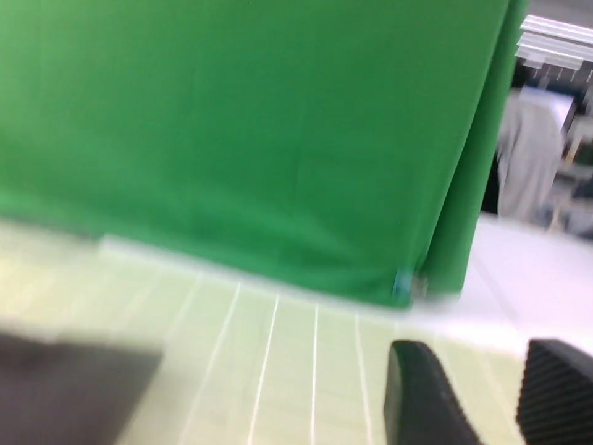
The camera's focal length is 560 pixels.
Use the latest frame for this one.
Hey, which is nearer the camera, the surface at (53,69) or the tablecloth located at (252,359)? the tablecloth located at (252,359)
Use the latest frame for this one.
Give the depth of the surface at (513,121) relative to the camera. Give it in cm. 197.4 cm
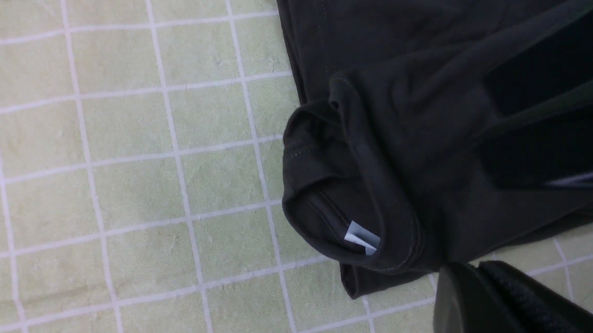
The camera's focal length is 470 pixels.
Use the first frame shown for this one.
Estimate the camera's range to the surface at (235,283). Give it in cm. 67.5 cm
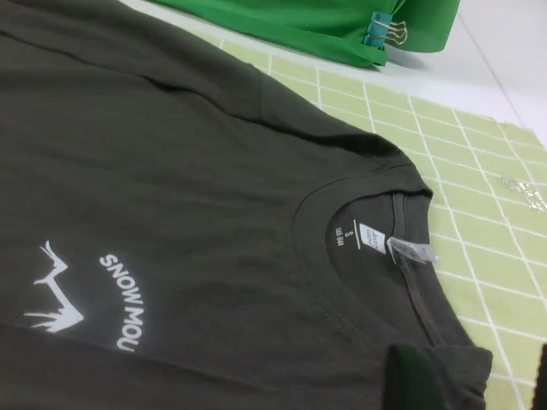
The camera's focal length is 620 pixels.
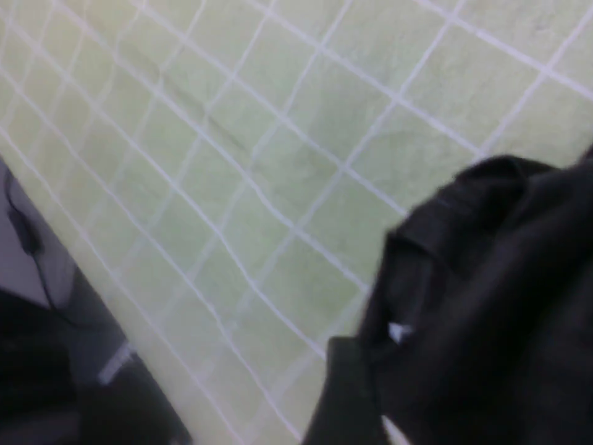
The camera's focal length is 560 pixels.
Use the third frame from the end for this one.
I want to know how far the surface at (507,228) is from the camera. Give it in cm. 28.6 cm
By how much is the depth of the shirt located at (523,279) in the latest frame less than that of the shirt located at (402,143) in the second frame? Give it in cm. 8.9 cm
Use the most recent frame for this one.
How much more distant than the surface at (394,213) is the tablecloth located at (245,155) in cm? 5.0 cm
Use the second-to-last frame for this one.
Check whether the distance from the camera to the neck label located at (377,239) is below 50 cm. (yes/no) yes
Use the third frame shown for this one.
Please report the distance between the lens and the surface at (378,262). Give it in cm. 39.2 cm
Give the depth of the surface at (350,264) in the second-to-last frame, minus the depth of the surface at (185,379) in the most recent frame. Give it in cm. 5.2 cm
